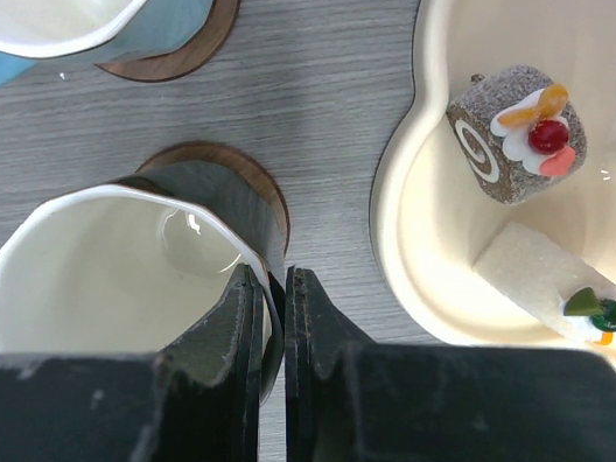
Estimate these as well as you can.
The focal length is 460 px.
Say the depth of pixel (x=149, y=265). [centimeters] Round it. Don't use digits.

Twenty centimetres

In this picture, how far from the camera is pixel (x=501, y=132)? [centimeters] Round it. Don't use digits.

Nineteen centimetres

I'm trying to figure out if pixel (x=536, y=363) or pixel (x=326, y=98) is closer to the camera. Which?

Pixel (x=536, y=363)

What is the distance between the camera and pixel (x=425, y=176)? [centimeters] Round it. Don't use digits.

Twenty-four centimetres

